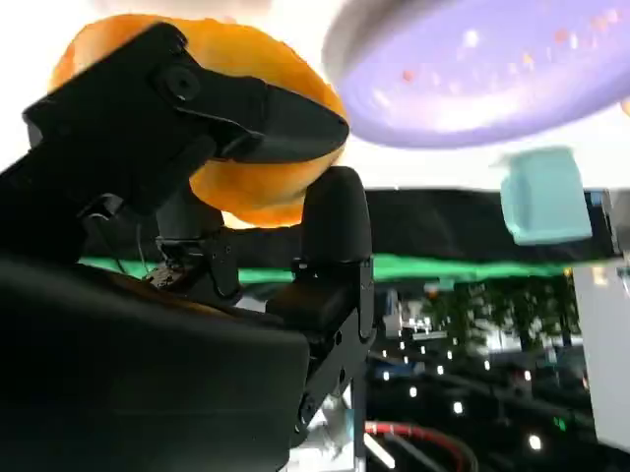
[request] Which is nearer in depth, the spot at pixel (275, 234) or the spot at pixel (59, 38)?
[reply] the spot at pixel (59, 38)
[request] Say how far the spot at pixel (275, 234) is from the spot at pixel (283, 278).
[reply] approximately 9.3cm
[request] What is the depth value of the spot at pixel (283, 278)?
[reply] approximately 79.1cm
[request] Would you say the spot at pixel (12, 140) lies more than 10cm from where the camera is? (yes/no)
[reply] yes
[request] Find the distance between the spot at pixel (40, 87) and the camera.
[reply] approximately 23.0cm
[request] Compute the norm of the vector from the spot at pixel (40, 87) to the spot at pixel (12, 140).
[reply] approximately 11.3cm
